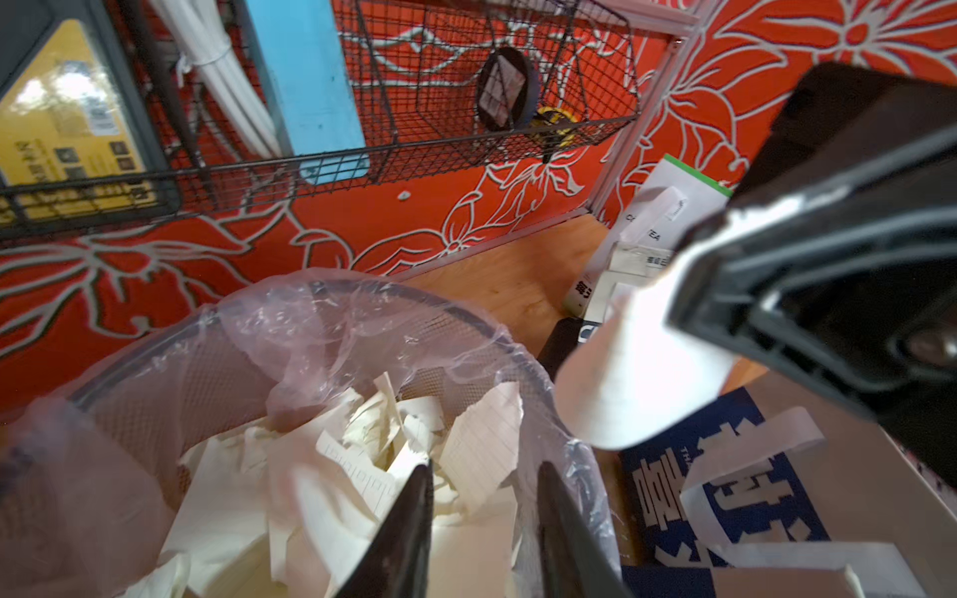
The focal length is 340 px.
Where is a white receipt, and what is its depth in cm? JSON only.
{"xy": [480, 453], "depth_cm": 20.2}
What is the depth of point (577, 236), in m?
0.786
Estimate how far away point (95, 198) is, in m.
0.170
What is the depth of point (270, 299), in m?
0.182
